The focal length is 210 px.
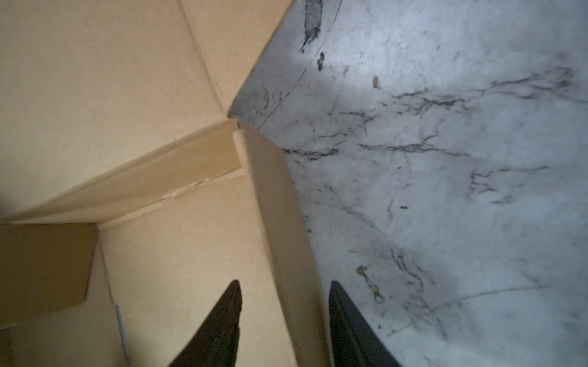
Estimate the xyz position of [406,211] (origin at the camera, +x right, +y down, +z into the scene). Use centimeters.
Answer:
(5.9, 1.5, 10.1)

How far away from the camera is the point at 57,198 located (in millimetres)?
87

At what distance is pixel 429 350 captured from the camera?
0.318ft

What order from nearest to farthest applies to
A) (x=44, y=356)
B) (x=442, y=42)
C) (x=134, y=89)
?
1. (x=134, y=89)
2. (x=442, y=42)
3. (x=44, y=356)

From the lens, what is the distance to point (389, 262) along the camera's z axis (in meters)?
0.10

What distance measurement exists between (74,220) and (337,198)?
0.574ft

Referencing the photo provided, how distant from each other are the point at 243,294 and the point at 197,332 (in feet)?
0.19

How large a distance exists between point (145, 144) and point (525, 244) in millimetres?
158

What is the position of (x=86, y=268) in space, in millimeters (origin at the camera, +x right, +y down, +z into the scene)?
(-140, 59, 144)

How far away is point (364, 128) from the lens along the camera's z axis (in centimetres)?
10.6

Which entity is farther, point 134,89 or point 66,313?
point 66,313

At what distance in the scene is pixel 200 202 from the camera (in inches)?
5.07

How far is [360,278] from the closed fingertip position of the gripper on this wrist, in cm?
3.9

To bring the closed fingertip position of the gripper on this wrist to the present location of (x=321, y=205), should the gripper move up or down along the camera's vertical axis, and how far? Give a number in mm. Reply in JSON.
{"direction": "up", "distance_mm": 37}

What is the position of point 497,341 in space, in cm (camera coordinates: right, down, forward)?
(9.2, 6.7, 9.0)

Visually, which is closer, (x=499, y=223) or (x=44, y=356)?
(x=499, y=223)

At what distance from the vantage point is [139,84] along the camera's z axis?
7.1cm

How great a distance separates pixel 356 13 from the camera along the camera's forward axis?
0.11 m

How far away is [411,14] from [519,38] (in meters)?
0.05

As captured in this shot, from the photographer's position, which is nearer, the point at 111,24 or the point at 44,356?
the point at 111,24

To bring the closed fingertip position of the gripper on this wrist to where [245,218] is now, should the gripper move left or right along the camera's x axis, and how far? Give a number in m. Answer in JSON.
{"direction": "left", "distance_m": 0.024}

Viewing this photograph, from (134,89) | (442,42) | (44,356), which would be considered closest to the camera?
(134,89)

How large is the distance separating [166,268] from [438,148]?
0.17 metres

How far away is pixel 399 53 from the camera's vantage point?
103 mm

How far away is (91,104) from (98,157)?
0.02 meters

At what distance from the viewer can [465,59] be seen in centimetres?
9.5

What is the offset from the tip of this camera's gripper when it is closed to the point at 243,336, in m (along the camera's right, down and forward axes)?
(-0.027, 0.038, 0.027)
